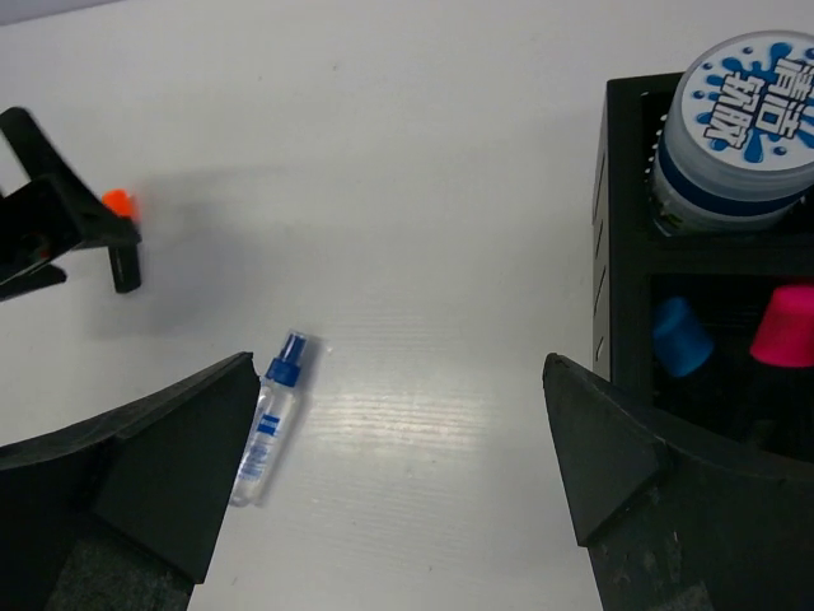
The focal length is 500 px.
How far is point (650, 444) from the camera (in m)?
0.082
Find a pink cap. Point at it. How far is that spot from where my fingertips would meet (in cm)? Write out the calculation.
Where the fingertips would meet: at (398, 366), depth ≈ 14.9 cm
Pink cap: at (784, 340), depth ≈ 20.3 cm
Forward = object depth − fingertip depth = 20.3 − 14.9 = 5.4 cm
Right of the fingertips ≈ 15.6 cm
Down from the fingertips ≈ -0.3 cm
Straight-line distance = √(forward² + right² + down²) = √(5.4² + 15.6² + (-0.3)²) = 16.5 cm
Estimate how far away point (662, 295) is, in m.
0.230
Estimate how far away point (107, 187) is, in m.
0.504
